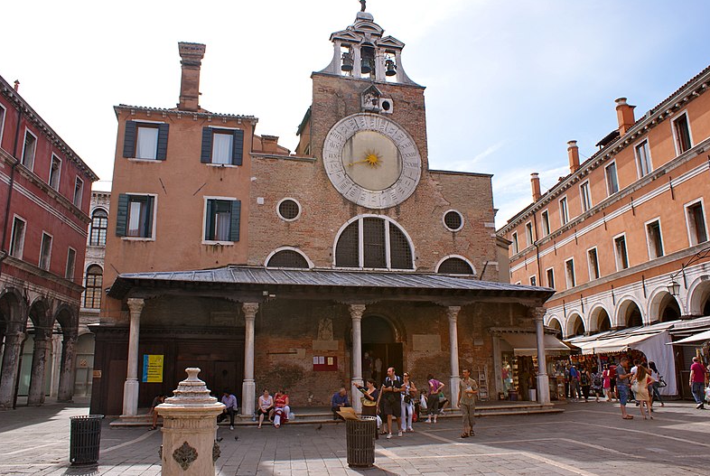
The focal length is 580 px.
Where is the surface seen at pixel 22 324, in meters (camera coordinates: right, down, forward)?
(-12.99, 3.38, 22.87)

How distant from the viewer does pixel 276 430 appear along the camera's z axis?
14.4 metres

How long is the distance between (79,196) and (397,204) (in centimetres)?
1748

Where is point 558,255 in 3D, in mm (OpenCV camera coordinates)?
(11451, 964, 32840)

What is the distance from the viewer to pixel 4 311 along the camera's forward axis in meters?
22.8

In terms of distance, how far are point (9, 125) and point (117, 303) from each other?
9.30 meters

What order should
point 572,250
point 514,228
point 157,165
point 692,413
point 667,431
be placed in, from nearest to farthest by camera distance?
1. point 667,431
2. point 692,413
3. point 157,165
4. point 572,250
5. point 514,228

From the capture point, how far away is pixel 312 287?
1636cm

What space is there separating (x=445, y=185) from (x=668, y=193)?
912 centimetres

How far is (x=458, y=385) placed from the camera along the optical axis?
56.4 ft

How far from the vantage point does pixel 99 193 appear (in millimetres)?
36923

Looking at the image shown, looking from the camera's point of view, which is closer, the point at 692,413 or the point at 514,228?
the point at 692,413

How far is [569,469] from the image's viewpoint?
28.1 ft

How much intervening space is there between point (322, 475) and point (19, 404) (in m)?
22.5

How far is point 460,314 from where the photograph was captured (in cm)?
2029

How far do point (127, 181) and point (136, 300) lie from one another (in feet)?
17.6

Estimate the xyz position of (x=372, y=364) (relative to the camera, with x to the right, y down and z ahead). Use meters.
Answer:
(0.59, 4.27, 19.74)

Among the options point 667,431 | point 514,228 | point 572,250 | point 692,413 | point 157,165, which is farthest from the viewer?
point 514,228

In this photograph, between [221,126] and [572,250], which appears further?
[572,250]

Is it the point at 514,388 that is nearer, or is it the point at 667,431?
the point at 667,431

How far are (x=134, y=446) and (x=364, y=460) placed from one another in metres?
5.21

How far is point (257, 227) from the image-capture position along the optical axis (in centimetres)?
1948

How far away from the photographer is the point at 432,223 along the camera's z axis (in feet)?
69.3
